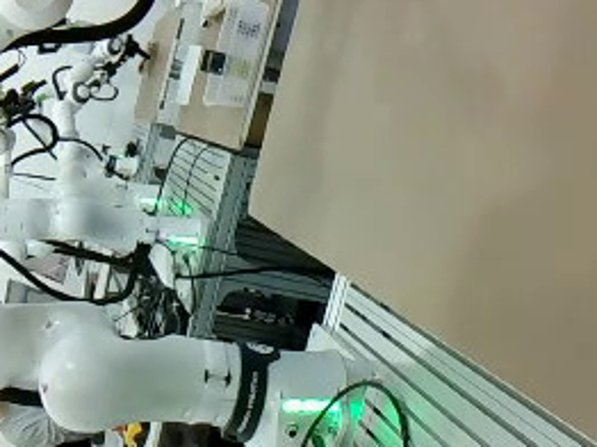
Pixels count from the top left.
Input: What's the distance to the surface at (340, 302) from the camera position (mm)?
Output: Estimated at 1147 millimeters.
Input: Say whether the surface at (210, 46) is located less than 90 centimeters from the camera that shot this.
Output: no
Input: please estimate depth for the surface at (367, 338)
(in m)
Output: Close to 1.036 meters.
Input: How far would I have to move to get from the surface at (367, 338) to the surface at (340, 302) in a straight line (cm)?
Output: It's about 12.1 centimeters.
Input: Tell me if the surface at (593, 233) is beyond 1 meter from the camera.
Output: no
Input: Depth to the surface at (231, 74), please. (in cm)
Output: That's 208.2 centimeters.
